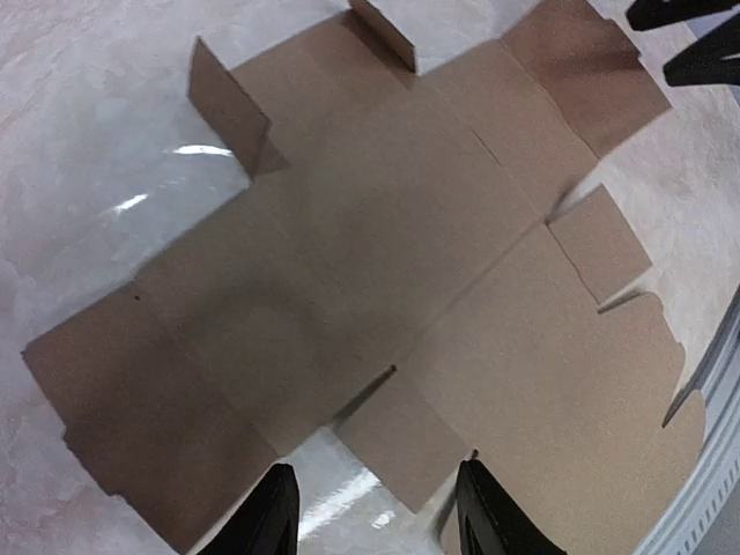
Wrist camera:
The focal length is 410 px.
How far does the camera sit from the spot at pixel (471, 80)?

0.210 m.

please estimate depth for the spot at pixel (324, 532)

0.162 m.

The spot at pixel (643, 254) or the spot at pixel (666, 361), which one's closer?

The spot at pixel (643, 254).

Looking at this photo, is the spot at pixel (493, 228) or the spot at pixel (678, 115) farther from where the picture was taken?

The spot at pixel (678, 115).

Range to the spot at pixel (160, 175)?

0.166 m.

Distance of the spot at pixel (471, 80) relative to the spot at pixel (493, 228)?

0.088 m.

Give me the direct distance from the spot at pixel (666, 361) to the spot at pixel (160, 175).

0.316 m.

